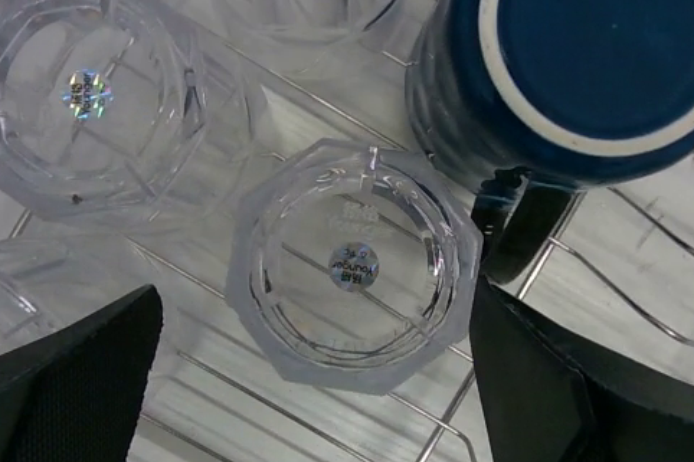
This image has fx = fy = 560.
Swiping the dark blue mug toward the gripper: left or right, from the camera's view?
left
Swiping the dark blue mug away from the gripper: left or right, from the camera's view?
right
